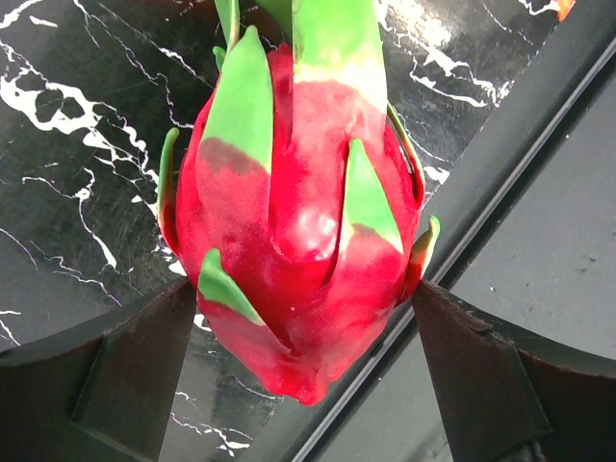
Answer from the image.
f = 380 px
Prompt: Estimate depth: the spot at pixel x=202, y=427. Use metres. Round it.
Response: Depth: 0.22 metres.

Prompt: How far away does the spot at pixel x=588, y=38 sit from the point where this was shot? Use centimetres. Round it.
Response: 20 centimetres from the camera.

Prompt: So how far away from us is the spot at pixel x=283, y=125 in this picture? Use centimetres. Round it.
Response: Approximately 10 centimetres.

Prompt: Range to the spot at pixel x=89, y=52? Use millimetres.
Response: It's 171 millimetres away.

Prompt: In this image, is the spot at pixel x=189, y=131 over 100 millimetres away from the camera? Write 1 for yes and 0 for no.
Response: 1

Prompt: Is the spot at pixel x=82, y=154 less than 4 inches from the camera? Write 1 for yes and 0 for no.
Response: 0

